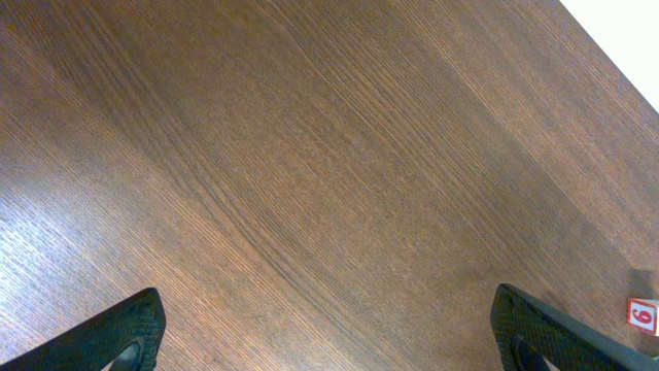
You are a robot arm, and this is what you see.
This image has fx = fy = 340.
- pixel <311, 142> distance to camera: 0.323m
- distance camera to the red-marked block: 0.346m
